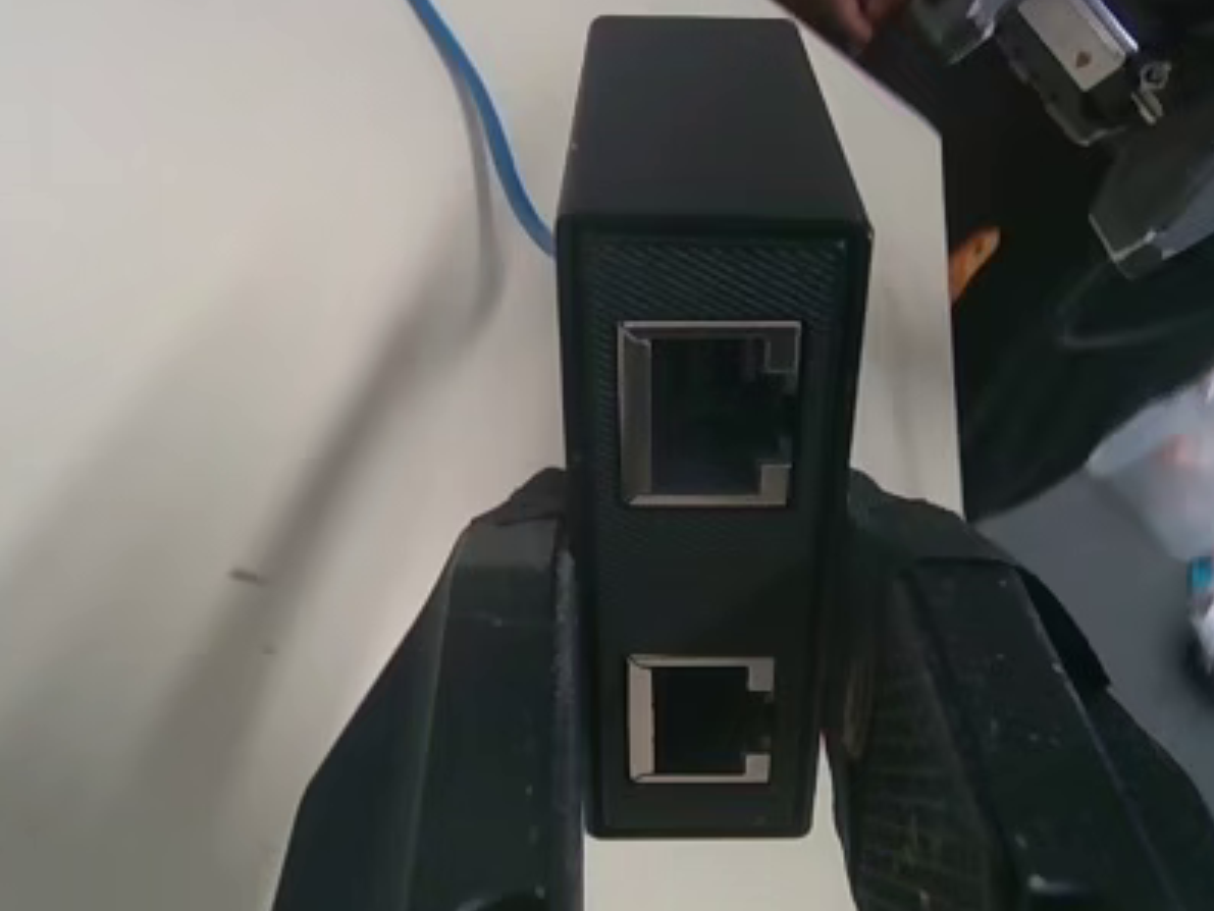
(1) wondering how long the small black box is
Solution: Probably 7 centimetres.
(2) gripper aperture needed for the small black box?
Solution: My estimate is 2 centimetres.
